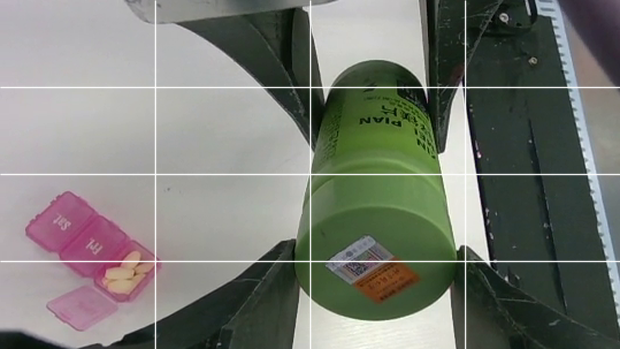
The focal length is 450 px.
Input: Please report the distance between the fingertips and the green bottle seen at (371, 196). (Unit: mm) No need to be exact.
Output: 33 mm
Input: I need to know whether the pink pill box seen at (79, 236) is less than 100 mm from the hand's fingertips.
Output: no
